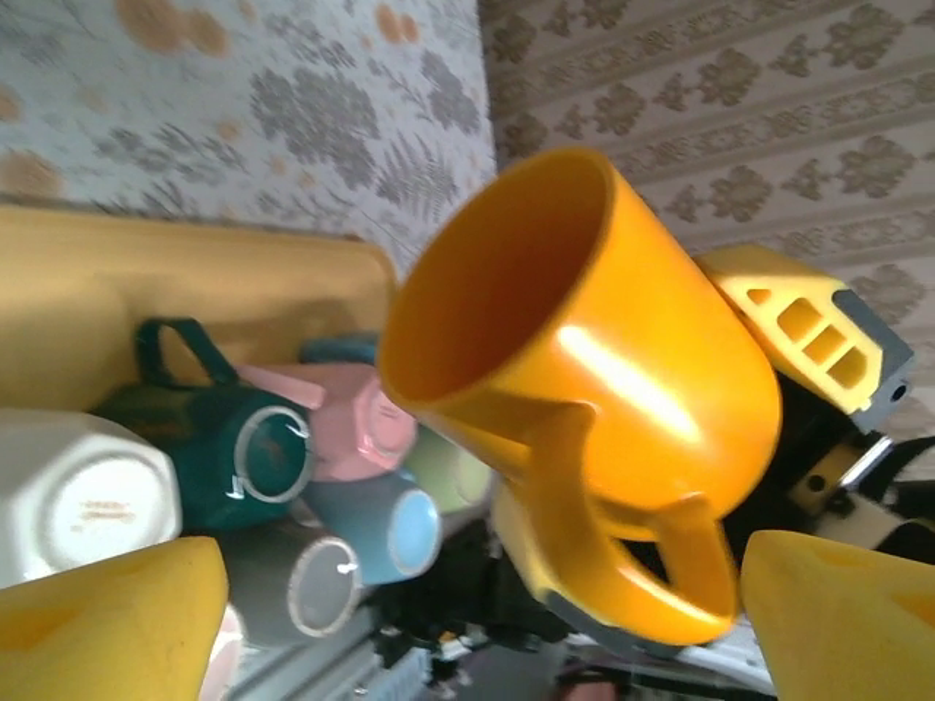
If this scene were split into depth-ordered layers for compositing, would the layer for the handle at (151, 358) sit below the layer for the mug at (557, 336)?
Yes
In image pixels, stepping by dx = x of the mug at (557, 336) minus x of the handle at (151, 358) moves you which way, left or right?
Right
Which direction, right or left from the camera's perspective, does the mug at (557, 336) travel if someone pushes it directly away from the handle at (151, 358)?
Right
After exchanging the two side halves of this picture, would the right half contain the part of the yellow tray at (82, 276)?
Yes
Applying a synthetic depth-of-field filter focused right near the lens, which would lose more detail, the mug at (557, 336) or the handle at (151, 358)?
The handle
